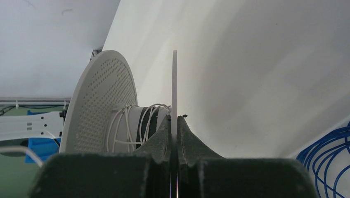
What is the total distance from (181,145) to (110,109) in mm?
103

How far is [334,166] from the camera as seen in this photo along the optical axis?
17.8 cm

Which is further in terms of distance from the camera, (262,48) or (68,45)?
(68,45)

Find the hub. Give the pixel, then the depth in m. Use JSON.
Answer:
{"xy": [142, 124], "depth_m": 0.170}

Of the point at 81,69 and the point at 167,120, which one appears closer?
the point at 167,120

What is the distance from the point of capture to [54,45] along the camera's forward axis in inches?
23.87

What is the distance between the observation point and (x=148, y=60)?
1.399ft

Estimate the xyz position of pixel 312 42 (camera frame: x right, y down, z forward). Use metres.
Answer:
(0.152, -0.063, 0.195)

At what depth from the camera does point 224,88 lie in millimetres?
276

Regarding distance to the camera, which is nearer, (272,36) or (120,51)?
(272,36)

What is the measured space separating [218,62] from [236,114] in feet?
0.28

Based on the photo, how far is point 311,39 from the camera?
196 mm

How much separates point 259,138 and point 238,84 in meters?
0.08

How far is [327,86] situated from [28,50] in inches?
30.43

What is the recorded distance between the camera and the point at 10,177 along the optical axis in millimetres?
1243

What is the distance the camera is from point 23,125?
38.9cm

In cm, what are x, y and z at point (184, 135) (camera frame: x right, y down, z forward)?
(0.5, 2.0, 10.0)

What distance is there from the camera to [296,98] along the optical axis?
0.20m

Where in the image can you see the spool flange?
[175,82]
